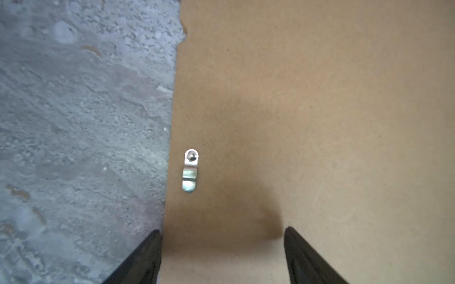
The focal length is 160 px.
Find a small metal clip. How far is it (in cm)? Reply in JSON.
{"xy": [192, 156], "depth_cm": 9.3}
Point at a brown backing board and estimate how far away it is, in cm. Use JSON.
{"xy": [313, 114], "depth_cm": 9.4}
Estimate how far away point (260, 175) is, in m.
0.095
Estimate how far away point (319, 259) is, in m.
0.068
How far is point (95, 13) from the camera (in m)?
0.083
